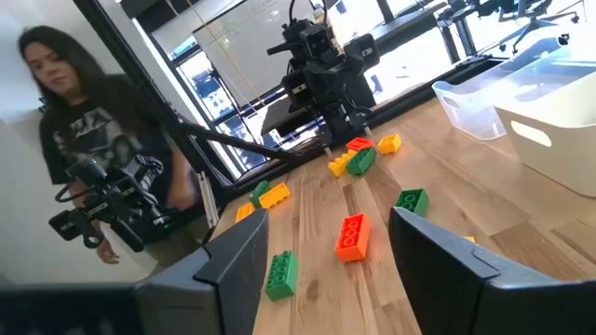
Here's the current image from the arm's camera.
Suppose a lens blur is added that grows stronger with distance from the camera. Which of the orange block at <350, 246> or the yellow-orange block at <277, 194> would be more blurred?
the yellow-orange block

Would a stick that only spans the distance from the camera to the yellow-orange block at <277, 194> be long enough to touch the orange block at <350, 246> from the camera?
yes

